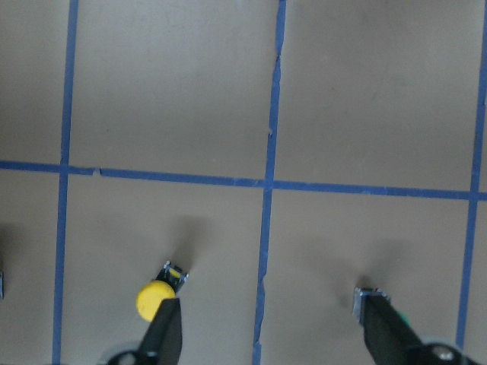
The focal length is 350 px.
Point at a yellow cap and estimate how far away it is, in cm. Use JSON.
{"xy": [157, 290], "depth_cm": 34.7}
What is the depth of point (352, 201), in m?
0.41
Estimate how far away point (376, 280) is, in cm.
41.6
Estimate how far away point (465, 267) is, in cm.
41.1
